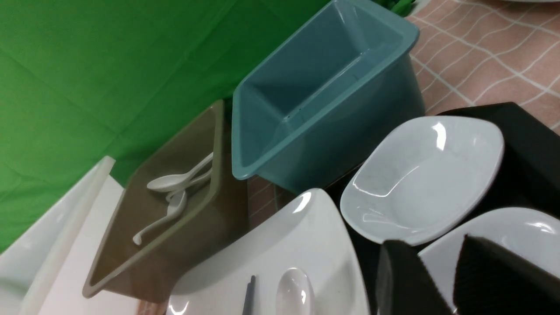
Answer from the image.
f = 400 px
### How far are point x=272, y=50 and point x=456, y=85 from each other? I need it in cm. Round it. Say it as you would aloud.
Thirty-three centimetres

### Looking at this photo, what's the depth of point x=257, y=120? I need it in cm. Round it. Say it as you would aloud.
Sixty centimetres

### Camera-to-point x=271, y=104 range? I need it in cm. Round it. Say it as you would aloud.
Sixty-seven centimetres

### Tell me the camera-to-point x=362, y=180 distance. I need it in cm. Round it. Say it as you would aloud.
Thirty-nine centimetres

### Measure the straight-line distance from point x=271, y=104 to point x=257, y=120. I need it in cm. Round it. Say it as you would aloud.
Eight centimetres

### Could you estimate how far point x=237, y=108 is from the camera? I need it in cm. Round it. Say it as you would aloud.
Fifty-nine centimetres

